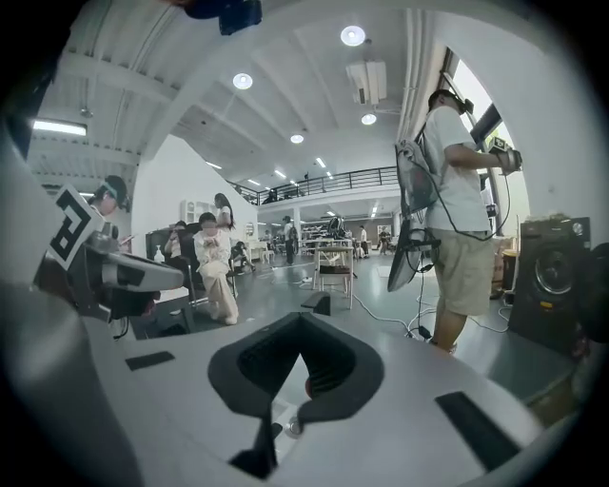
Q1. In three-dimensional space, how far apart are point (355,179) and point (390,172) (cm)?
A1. Around 130.8cm.

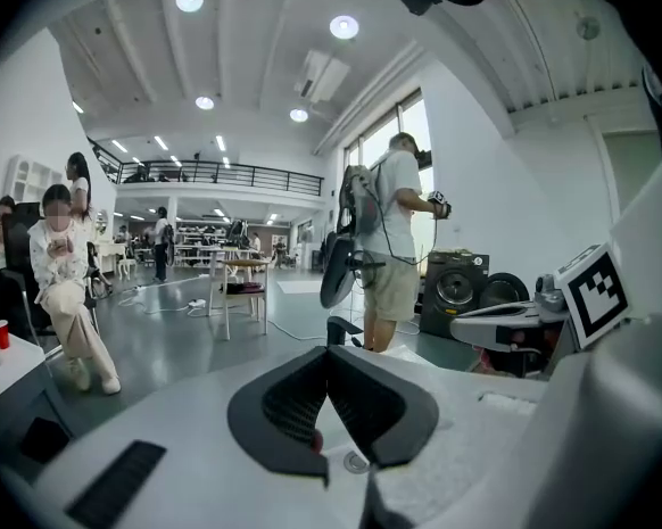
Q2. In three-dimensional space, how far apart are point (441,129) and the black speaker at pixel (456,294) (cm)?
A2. Around 241.3cm.

